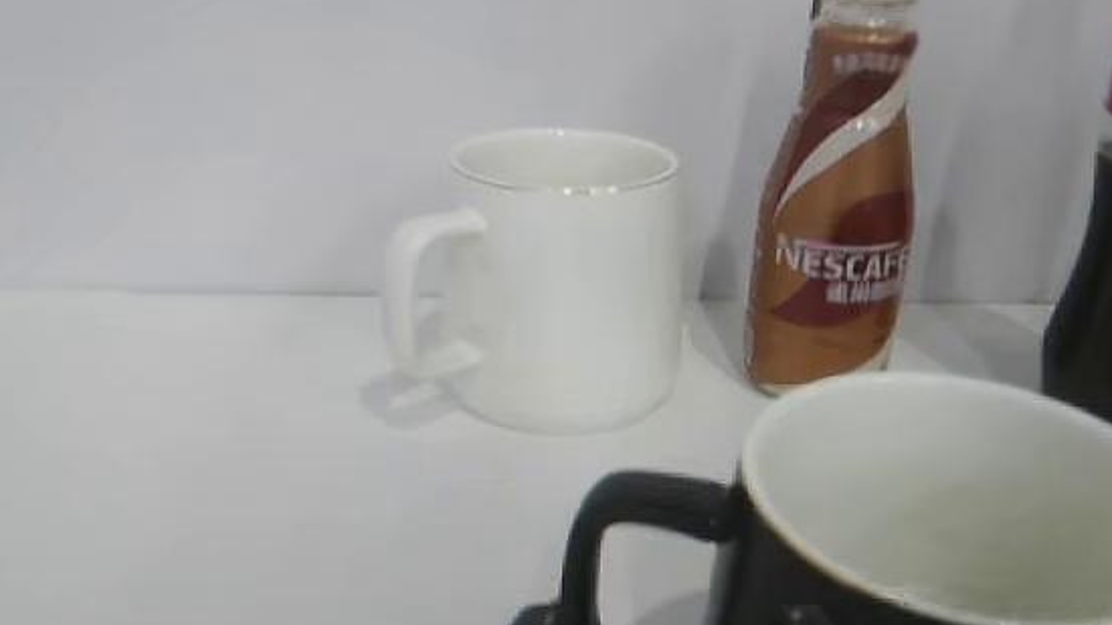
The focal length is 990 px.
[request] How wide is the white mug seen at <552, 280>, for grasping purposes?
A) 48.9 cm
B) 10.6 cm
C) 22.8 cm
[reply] B)
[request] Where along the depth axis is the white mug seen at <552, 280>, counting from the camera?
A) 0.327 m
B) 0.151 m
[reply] A)
